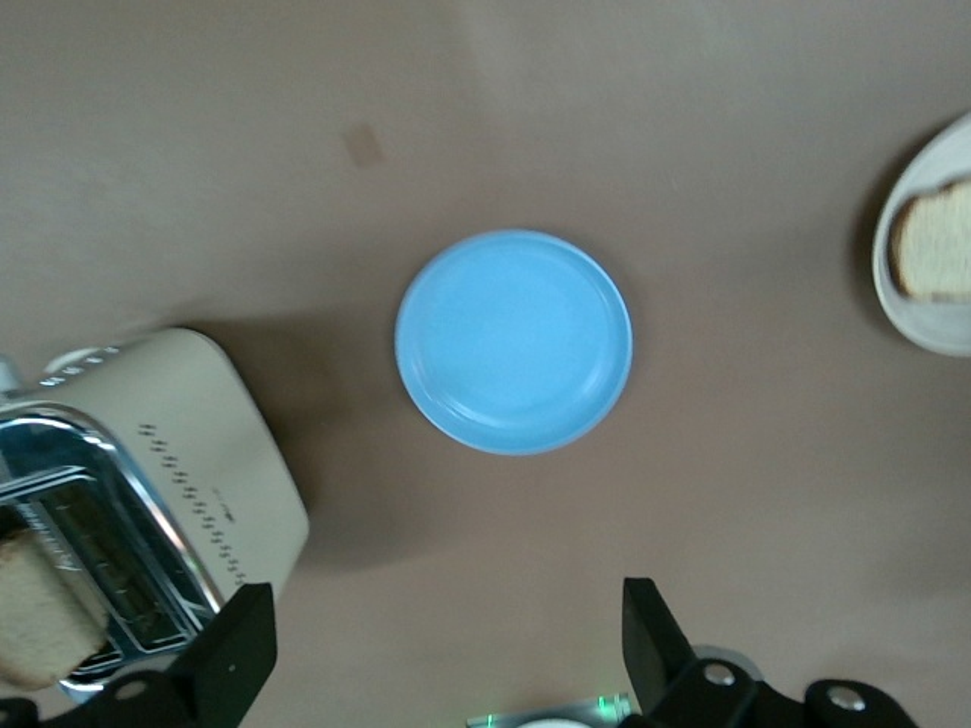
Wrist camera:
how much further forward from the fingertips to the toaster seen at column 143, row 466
21.2 centimetres.
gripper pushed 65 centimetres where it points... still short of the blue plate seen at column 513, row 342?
No.
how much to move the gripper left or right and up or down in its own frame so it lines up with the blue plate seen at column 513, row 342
3.0 centimetres to the right; 5.6 centimetres up.
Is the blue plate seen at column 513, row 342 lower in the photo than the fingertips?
No.
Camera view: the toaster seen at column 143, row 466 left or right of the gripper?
Left.
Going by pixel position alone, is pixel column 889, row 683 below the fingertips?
Yes.
